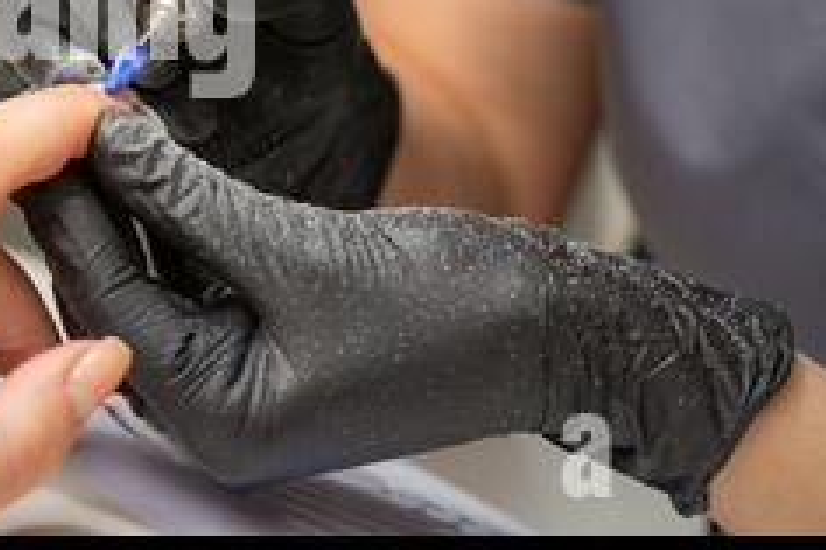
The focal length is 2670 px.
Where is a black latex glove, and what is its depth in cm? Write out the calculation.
Position in the image: (390, 327)
Opposite edges: (47, 250), (768, 397)
Span in pixels = √((768 - 47)² + (397 - 250)²) = 736 px
Actual span ≈ 18.3 cm
Depth = focal length · actual span / span in pixels = 2670 · 18.3 / 736 = 66.4 cm
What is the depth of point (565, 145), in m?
0.984
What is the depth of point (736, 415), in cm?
70.1
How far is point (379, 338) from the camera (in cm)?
66.1
